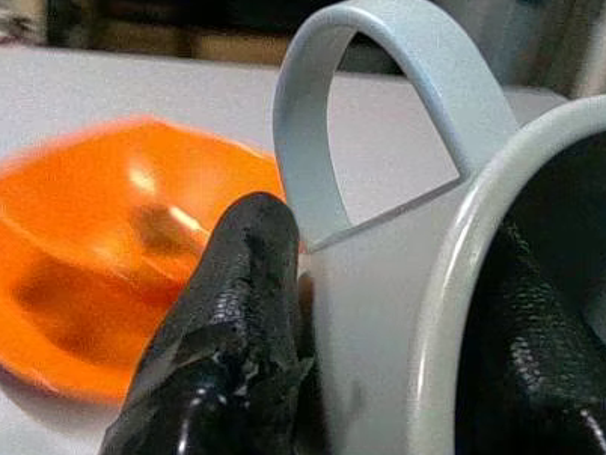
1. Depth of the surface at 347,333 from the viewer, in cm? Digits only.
7.6
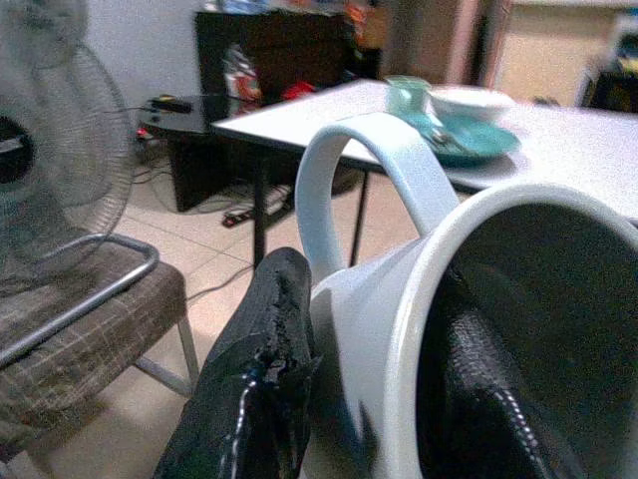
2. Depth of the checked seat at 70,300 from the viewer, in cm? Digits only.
75.8
